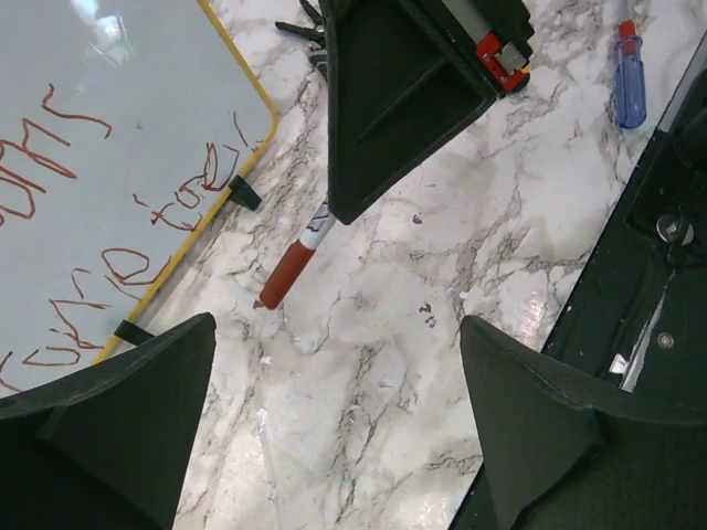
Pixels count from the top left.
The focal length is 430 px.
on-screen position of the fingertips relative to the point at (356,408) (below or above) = Above.
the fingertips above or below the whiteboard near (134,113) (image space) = Below.
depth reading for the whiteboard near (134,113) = 29 centimeters.
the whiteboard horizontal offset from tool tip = Left: 14 centimeters.
